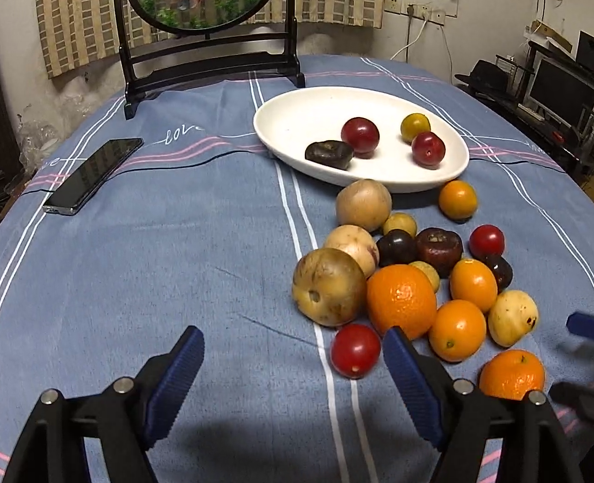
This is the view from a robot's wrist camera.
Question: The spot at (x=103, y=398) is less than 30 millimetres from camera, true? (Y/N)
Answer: N

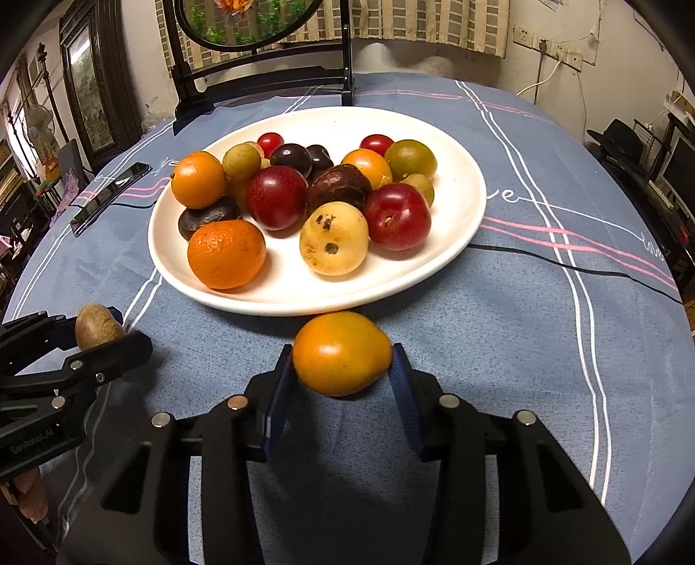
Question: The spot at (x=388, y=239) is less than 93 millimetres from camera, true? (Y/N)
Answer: N

